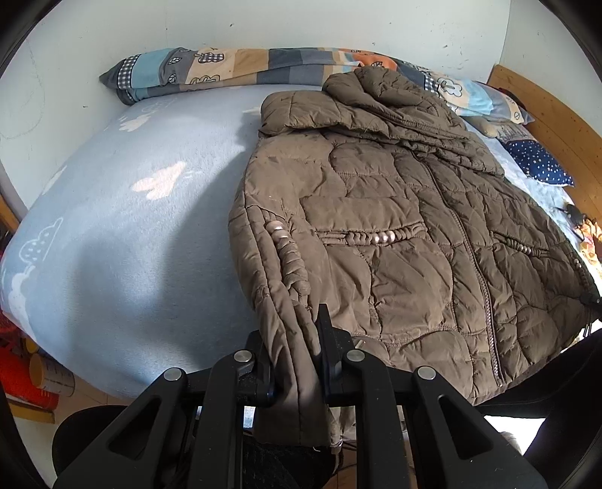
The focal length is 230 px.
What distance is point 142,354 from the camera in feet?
0.459

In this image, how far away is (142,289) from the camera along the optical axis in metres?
0.177

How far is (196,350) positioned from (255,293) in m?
0.087

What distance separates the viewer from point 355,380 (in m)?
0.068

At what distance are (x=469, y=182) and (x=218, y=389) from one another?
15.77 inches

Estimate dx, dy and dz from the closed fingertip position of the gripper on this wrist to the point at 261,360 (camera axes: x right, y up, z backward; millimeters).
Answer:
(-15, -7, 50)

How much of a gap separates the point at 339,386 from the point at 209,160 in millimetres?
342

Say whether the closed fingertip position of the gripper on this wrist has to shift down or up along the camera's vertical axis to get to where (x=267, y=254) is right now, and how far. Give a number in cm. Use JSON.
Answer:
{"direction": "up", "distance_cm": 3.3}

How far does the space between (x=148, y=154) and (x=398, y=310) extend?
0.453m

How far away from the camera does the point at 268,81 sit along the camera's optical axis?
2.031 ft

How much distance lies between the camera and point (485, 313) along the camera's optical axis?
0.153 m

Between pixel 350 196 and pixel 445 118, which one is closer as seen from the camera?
pixel 350 196

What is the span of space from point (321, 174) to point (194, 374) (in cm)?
21.5

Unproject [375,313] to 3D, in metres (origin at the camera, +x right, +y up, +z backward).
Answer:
(0.053, -0.044, -0.152)

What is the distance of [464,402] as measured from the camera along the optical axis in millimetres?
46

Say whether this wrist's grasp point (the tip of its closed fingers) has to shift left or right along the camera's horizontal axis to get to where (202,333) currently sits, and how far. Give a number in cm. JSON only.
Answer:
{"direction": "left", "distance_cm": 7.2}

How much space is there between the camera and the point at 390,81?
34.5 cm

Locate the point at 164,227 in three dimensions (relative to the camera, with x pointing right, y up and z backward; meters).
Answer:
(-0.153, 0.026, -0.230)

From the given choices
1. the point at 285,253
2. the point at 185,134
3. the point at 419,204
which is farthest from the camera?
the point at 185,134

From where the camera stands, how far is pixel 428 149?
1.049 feet

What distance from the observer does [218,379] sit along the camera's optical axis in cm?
6.4

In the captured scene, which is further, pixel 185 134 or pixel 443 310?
pixel 185 134

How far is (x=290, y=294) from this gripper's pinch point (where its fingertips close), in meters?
0.029

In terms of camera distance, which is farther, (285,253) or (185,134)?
(185,134)

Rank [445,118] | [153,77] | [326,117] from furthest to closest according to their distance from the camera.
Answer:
1. [153,77]
2. [445,118]
3. [326,117]

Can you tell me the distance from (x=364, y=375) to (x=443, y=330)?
122 mm

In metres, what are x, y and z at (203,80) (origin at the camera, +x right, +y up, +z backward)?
(-0.319, 0.560, -0.561)
